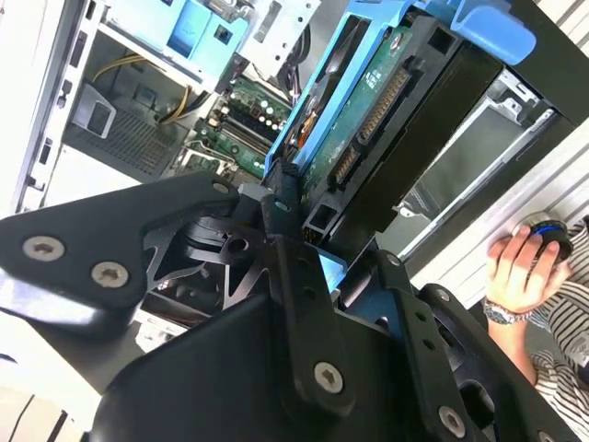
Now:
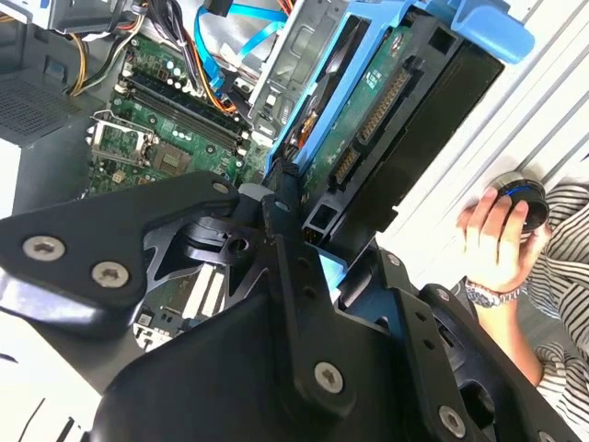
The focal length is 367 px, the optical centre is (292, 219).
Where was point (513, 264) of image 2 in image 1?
[538, 294]
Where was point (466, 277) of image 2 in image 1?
[485, 297]
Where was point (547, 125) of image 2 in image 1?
[576, 176]
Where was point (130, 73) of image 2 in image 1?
[226, 109]
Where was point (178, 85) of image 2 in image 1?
[269, 122]
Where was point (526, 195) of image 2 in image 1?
[556, 235]
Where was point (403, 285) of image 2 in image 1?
on the gripper
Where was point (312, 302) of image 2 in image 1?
on the gripper
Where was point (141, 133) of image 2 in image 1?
[222, 162]
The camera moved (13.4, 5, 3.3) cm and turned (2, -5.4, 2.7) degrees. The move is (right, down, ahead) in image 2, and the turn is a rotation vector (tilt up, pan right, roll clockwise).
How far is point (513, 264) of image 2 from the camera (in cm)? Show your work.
Match in image 1: (538, 294)
Lens distortion: small
With the camera's turn undone = (538, 294) rotated by (-2, 5.4, -2.7) degrees = (598, 300)
Disparity in x = 598 - 513 = 85 px
Pixels from centre = 598 - 292 = 306 px
Depth = (focal length * move right - pixels from centre * move ahead) / disparity = (367 * 13.4 - 306 * 3.3) / 85 = (4917.8 - 1009.8) / 85 = 3908 / 85 = 46.0 cm
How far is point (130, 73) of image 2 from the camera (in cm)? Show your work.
Match in image 1: (226, 109)
Lens distortion: small
With the camera's turn undone = (226, 109) rotated by (-2, 5.4, -2.7) degrees = (257, 126)
Disparity in x = 257 - 130 = 127 px
Pixels from centre = 257 - 292 = -35 px
Depth = (focal length * move right - pixels from centre * move ahead) / disparity = (367 * 13.4 - (-35) * 3.3) / 127 = (4917.8 - (-115.5)) / 127 = 5033.3 / 127 = 39.6 cm
